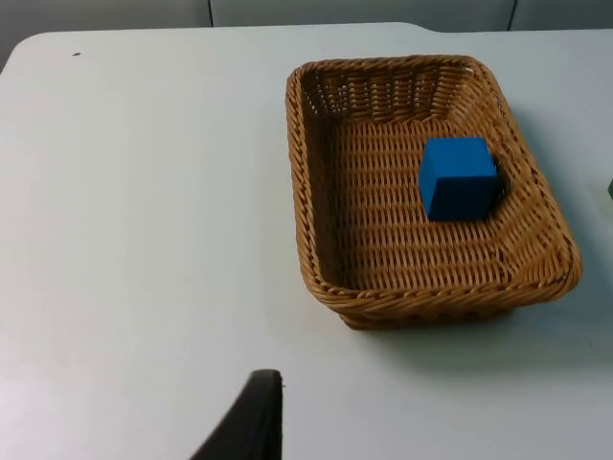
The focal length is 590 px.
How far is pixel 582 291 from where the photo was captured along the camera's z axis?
482 mm

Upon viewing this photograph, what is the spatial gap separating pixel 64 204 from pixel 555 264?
425 millimetres

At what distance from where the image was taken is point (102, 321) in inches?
18.35

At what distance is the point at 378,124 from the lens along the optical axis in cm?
61.0

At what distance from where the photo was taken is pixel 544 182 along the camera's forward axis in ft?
1.534

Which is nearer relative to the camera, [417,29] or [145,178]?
[145,178]

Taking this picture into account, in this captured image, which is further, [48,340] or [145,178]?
[145,178]

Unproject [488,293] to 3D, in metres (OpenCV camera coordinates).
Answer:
(0.119, 0.035, 0.395)

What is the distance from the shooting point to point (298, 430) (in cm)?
40.8

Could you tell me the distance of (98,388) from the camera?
0.430 m

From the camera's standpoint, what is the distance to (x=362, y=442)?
0.402 m

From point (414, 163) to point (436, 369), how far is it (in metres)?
0.217

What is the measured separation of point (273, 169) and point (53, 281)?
0.224m

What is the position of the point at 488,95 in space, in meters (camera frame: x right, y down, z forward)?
(0.167, -0.136, 0.555)

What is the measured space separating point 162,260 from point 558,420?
33.2cm

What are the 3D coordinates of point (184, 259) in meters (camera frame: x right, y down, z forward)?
(-0.108, 0.016, 0.507)

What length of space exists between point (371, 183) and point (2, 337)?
1.102ft

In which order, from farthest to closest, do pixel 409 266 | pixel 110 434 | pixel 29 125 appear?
pixel 29 125 > pixel 409 266 > pixel 110 434

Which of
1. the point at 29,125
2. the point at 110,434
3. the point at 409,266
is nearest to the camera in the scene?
the point at 110,434

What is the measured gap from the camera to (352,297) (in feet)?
1.313

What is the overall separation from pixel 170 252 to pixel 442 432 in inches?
10.46

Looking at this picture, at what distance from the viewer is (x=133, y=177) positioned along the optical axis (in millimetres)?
573

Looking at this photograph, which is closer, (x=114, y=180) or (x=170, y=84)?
(x=114, y=180)
